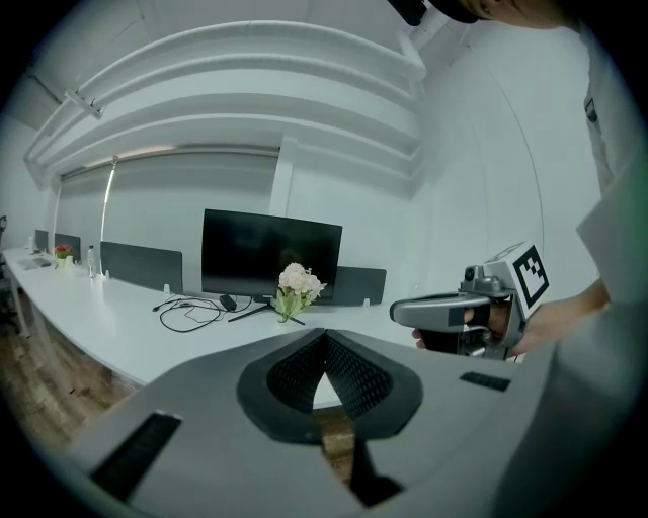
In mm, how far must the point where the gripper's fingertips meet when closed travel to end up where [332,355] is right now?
23

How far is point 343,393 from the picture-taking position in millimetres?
74

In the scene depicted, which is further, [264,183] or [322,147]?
[264,183]

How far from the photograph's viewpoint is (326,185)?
2.935ft

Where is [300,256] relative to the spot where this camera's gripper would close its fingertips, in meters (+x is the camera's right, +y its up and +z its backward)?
(-0.112, 0.055, -0.549)

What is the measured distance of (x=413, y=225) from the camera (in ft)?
3.433

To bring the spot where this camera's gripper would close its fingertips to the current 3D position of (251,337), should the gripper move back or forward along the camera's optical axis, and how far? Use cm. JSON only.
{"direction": "forward", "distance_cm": 37.5}

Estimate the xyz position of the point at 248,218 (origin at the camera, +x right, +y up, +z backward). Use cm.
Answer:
(-30.8, 15.9, -57.7)

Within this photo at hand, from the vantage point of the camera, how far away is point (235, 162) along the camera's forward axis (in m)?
0.898

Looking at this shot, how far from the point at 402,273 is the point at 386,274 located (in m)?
0.151

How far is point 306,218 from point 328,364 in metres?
0.852

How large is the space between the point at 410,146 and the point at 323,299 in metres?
1.349

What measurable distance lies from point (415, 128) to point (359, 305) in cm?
142.8

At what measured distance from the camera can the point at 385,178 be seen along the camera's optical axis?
0.993 metres

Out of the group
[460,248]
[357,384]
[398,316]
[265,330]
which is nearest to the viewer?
[357,384]

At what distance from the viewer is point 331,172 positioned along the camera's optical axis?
35.23 inches

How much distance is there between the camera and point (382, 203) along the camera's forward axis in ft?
3.278

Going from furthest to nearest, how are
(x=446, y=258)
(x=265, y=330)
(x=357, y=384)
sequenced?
1. (x=446, y=258)
2. (x=265, y=330)
3. (x=357, y=384)

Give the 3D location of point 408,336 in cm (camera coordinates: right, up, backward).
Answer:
(38.1, -36.0, -59.3)

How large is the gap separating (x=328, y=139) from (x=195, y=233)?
1.106 meters

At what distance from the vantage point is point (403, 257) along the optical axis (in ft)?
3.506

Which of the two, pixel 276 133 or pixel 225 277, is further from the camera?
pixel 276 133

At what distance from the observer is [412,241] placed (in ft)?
3.450

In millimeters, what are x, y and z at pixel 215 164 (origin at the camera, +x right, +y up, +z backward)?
(-781, 666, -860)

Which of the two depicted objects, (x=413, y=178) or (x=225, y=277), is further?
(x=413, y=178)

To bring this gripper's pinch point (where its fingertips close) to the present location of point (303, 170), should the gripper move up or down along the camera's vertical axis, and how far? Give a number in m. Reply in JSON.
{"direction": "up", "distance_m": 0.580}

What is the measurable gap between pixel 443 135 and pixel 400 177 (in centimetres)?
47.1
